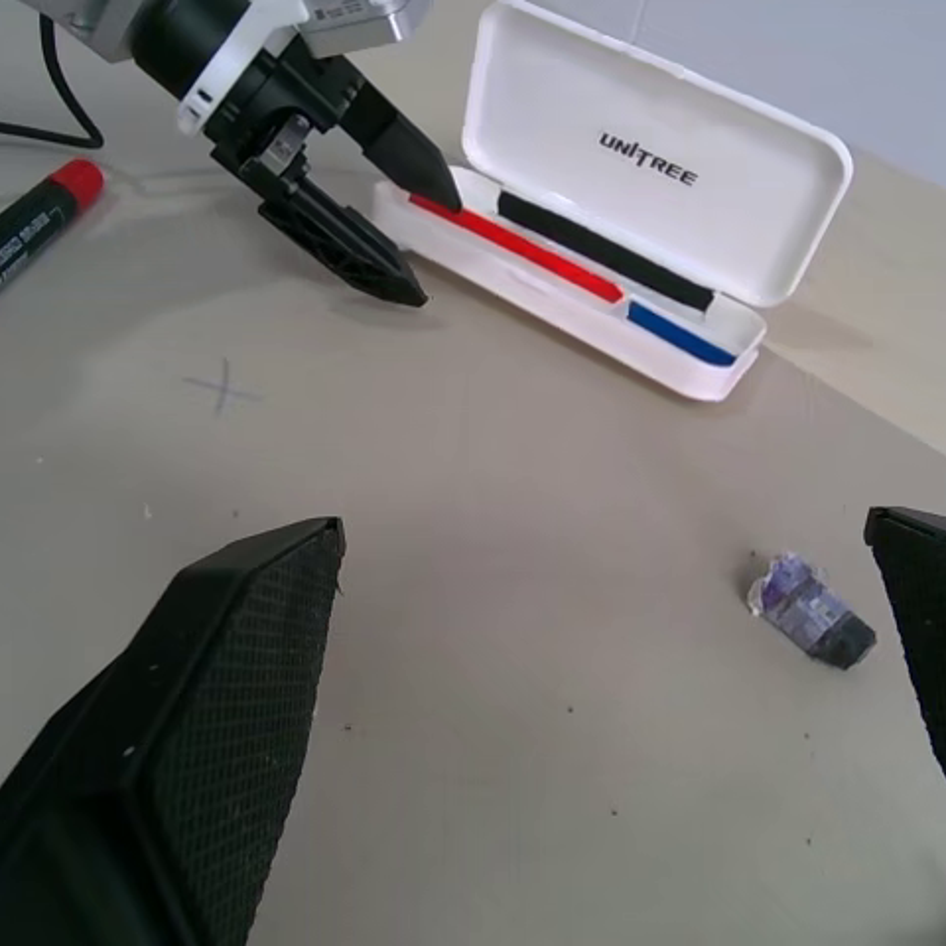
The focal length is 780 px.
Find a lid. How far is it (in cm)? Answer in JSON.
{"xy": [669, 162], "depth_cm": 36.3}
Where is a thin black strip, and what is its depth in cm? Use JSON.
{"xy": [521, 211], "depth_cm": 39.7}
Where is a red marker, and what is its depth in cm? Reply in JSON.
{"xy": [26, 227], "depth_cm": 31.2}
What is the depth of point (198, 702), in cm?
6.3
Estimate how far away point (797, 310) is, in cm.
43.2
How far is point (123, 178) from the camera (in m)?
0.378
